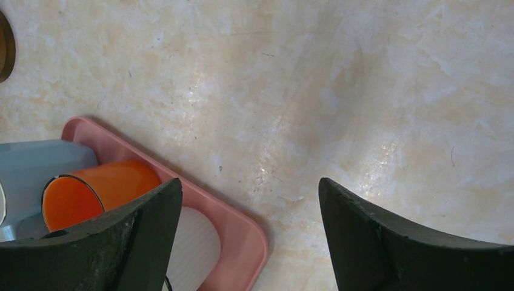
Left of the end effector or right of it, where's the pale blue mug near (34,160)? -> The lateral correction needed for the pale blue mug near (34,160) is to the left.
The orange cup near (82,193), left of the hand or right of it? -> To grasp the orange cup near (82,193), the jaws have to slide left.
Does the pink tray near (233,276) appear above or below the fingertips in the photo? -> In the photo, the pink tray near (233,276) is below the fingertips.
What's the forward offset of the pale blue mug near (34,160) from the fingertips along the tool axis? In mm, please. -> Counting only the direction the gripper points, the pale blue mug near (34,160) is ahead of the jaw tips by 82 millimeters.
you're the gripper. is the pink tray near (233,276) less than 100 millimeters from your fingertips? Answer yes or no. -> No.
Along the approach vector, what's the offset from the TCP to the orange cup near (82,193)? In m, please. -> In the gripper's forward direction, the gap from the tips to the orange cup near (82,193) measures 0.062 meters.
